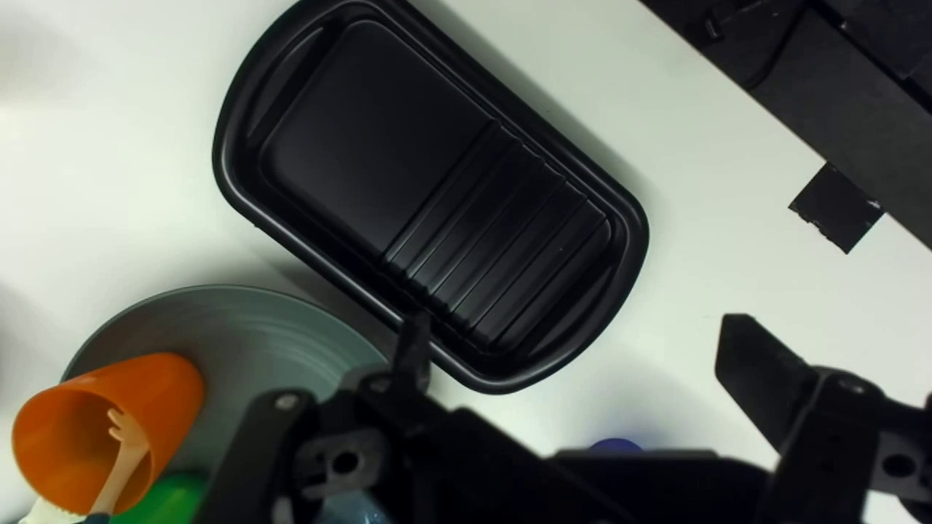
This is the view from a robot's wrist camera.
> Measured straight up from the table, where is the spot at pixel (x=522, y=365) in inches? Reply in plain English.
Measured up from the table, the spot at pixel (x=522, y=365) is at 0.9 in.
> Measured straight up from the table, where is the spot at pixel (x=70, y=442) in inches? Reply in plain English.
Relative to the table, the height of the spot at pixel (x=70, y=442) is 2.3 in.
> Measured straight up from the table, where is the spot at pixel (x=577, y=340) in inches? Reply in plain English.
Measured up from the table, the spot at pixel (x=577, y=340) is at 0.9 in.
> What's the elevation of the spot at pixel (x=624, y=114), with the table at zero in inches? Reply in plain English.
The spot at pixel (x=624, y=114) is 0.0 in above the table.
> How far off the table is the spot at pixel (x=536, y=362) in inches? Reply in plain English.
The spot at pixel (x=536, y=362) is 0.9 in above the table.
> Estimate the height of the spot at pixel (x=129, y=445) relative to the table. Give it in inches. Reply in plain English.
The spot at pixel (x=129, y=445) is 2.0 in above the table.
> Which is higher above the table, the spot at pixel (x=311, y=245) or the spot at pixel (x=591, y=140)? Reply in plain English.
The one that's higher is the spot at pixel (x=311, y=245).
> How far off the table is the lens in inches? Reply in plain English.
The camera is 13.6 in above the table.
